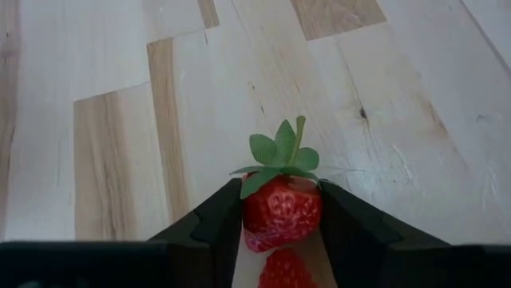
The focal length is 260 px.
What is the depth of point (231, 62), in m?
0.140
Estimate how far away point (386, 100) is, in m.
0.127
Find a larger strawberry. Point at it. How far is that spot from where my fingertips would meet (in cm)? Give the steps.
Where the fingertips would meet: at (282, 190), depth ~ 10.9 cm
Larger strawberry: at (281, 196), depth ~ 9.0 cm
Ahead = object depth - fingertip depth = 9.0 - 10.9 = -1.9 cm
Right of the fingertips ~ -0.2 cm
Down from the fingertips ~ -0.1 cm
Straight-line distance = sqrt(ahead**2 + right**2 + down**2) = sqrt((-1.9)**2 + (-0.2)**2 + (-0.1)**2) = 1.9 cm
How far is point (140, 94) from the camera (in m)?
0.138
